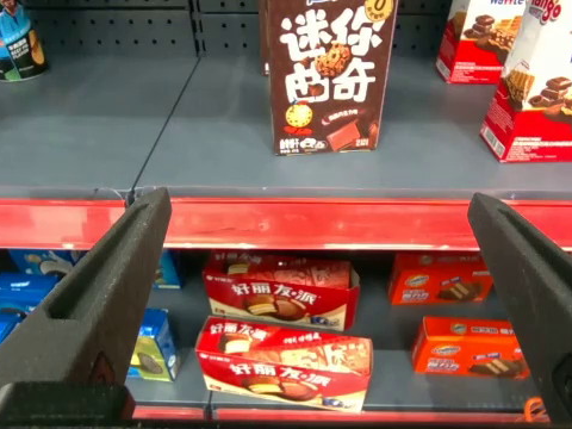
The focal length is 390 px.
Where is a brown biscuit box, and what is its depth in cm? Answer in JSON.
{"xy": [329, 36], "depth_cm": 27.5}
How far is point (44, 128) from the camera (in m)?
0.36
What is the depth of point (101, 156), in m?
0.33
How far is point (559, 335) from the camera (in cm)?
8.0
